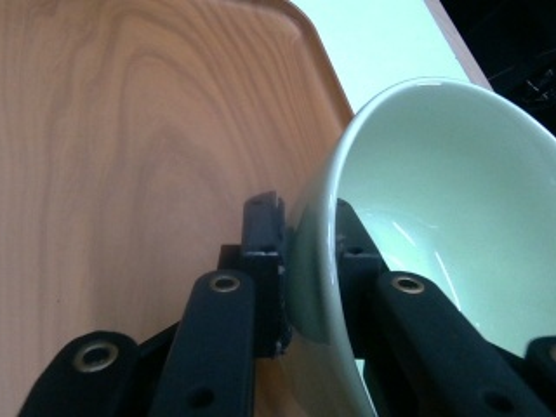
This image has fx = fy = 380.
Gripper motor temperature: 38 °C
Question: Does the gap between the lens and point (23, 40) exceed 10 centimeters?
Answer: Yes

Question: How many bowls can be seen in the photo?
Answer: One bowl

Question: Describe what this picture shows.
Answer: A black two-fingered gripper is pinching the rim of a pale, glossy bowl next to a brown wood-grain tray.

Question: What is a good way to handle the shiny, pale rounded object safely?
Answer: Grip its rim gently but firmly

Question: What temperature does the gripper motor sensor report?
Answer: The gripper motor temperature is 38 °C.

